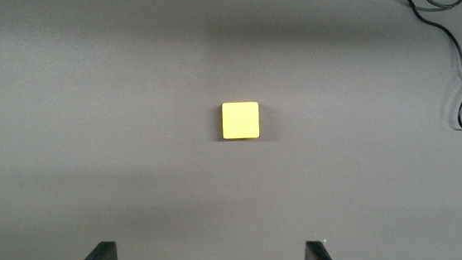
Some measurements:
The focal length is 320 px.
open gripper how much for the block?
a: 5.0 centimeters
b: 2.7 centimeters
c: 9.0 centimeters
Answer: a
